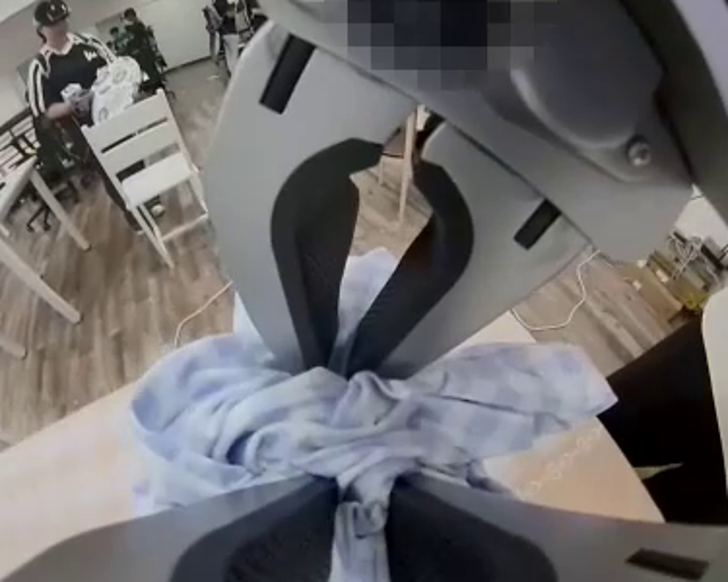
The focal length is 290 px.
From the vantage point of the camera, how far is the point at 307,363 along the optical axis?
11.3cm

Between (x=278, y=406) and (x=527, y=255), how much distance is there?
93 mm

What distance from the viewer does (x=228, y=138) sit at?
0.084 meters

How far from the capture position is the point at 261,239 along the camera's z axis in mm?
97

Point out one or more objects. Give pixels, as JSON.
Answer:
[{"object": "bunched pale-blue checked cloth", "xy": [218, 423]}]

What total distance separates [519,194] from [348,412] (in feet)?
0.282

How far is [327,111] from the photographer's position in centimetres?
8.1

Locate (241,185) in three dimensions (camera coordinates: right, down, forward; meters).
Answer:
(-0.039, -0.035, 0.090)

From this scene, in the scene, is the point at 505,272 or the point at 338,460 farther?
the point at 505,272

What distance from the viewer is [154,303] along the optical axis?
4.039 ft

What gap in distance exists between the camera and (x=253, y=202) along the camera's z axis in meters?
0.093

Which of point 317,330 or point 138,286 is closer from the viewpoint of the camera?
point 317,330

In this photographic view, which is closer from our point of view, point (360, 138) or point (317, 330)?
point (360, 138)

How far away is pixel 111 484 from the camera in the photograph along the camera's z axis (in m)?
0.208

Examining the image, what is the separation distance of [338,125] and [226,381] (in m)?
0.093

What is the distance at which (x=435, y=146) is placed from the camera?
8.2 cm

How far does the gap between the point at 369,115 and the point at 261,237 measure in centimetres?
5.2

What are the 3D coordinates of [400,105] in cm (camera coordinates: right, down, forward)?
(1.1, -5.5, 8.1)
